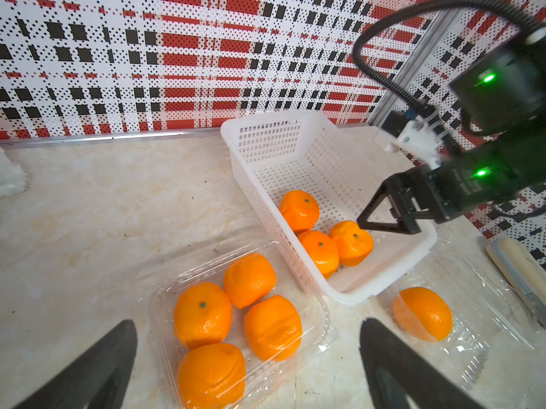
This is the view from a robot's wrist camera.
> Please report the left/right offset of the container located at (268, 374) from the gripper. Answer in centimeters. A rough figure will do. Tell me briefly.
Roughly 3 centimetres right for the container located at (268, 374).
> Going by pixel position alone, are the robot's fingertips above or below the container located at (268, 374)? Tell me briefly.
In the image, the robot's fingertips are above the container located at (268, 374).
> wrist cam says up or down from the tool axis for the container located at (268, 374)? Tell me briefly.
Down, as the camera sees it.
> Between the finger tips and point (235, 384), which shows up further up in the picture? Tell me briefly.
The finger tips are further up in the picture.
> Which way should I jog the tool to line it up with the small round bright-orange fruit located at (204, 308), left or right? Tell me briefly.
The small round bright-orange fruit located at (204, 308)? left.
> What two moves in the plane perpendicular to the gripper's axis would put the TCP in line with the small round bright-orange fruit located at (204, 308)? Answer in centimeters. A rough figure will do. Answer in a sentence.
To center the small round bright-orange fruit located at (204, 308) on the tool axis, the gripper moves 5 centimetres left and 14 centimetres down.
